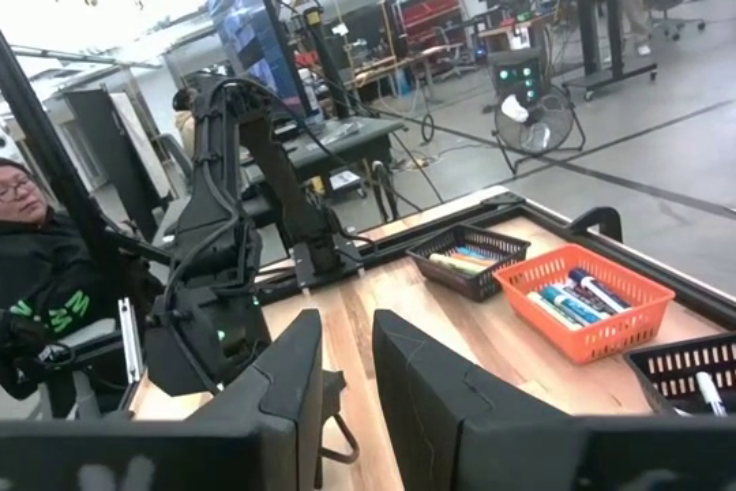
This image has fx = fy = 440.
* **gripper-frame offset to the marker located at column 703, row 379:** right by 0.325 meters, down by 0.178 meters and forward by 0.211 meters
* **gripper-frame offset to the basket located at column 589, row 343:** right by 0.273 meters, down by 0.187 meters and forward by 0.280 meters
